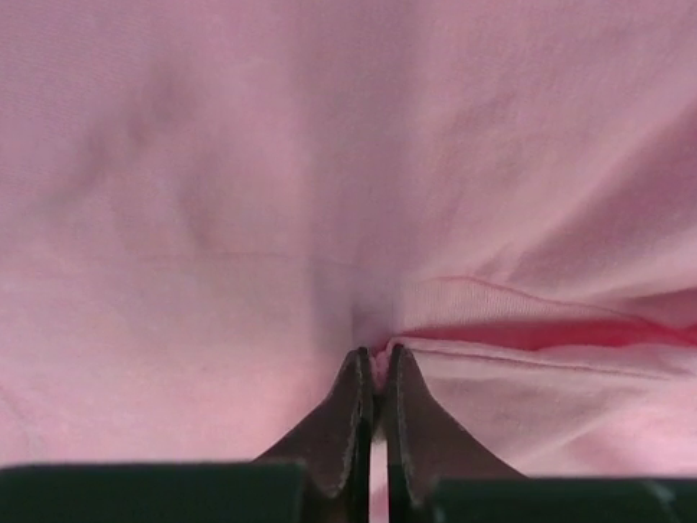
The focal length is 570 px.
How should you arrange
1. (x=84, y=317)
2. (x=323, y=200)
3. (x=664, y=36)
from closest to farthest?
1. (x=664, y=36)
2. (x=323, y=200)
3. (x=84, y=317)

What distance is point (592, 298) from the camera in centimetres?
13.7

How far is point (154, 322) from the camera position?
150 mm

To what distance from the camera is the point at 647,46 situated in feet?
0.342

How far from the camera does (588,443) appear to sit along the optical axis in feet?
0.559

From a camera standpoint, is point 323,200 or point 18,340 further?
point 18,340

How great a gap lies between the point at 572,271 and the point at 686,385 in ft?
0.182

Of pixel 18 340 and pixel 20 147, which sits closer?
pixel 20 147

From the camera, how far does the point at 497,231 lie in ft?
0.419

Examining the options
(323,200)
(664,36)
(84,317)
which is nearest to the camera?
(664,36)

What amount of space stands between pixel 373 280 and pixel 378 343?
20 millimetres

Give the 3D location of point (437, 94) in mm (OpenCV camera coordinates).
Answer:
(17, -33, 112)

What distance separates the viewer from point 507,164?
0.118 m

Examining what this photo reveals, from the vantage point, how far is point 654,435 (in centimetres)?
16.8

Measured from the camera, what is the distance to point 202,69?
11.2cm

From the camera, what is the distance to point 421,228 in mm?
128

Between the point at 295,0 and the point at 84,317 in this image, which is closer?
the point at 295,0

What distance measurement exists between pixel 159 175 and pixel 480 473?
92 millimetres

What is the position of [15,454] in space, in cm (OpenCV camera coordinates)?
(-10.8, 6.3, 18.6)

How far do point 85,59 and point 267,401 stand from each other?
0.099 m

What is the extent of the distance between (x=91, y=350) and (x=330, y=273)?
0.071 metres

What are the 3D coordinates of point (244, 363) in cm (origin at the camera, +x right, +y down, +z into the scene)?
(-2.9, 2.8, 15.8)

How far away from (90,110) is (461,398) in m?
0.117
